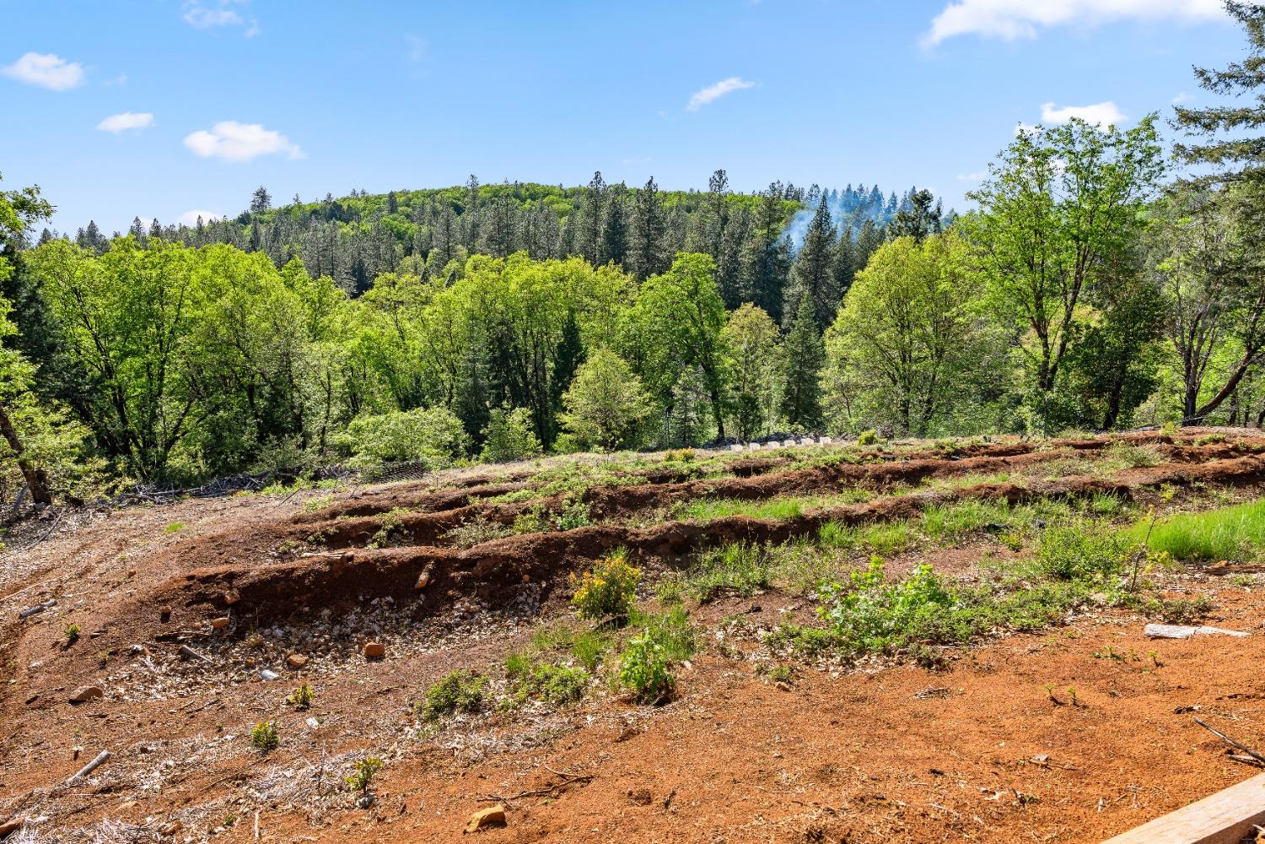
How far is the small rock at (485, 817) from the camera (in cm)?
432.4
